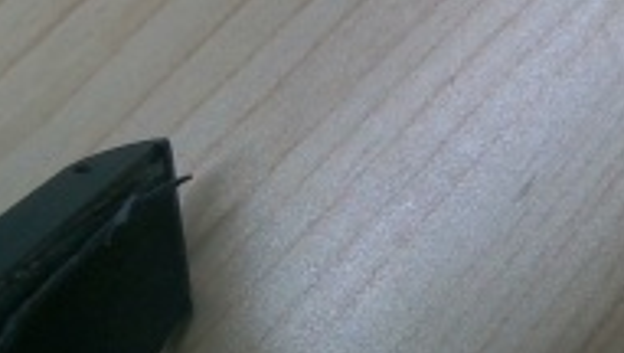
**Question:** What depth would a depth sensor at the camera report for the surface at 233,256? Measure in inches.
**Answer:** The surface at 233,256 sits 4.1 in from the camera.

**Question:** How distant is the surface at 184,37 from the surface at 508,34? Measure in inches.
**Answer:** In the real scene, the surface at 508,34 and the surface at 184,37 are separated by 2.0 in, point to point.

**Question:** Is the surface at 589,207 less than 8.9 in from the camera?
**Answer:** yes

**Question:** Please tell me the depth of the surface at 609,305 as seen from the camera. Measure in inches.
**Answer:** Along the camera's viewing axis, the surface at 609,305 is 3.6 in out.

**Question:** Give the depth of the surface at 184,37 relative to the camera. Measure in inches.
**Answer:** The distance from the camera to the surface at 184,37 is 4.5 in.

